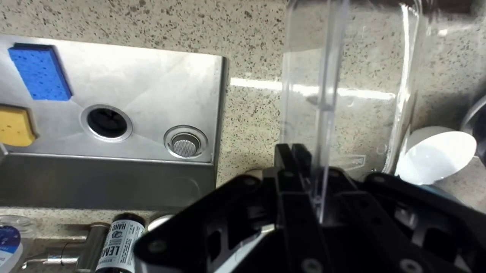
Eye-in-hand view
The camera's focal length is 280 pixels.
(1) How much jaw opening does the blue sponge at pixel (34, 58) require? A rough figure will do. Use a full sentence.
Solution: Edge to edge, the blue sponge at pixel (34, 58) spans 8 cm.
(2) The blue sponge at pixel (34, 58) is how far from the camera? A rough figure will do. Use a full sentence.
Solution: In camera coordinates, the blue sponge at pixel (34, 58) has a depth of 53 cm.
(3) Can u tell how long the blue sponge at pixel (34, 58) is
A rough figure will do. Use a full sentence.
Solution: From one end to the other, the blue sponge at pixel (34, 58) is roughly 11 cm.
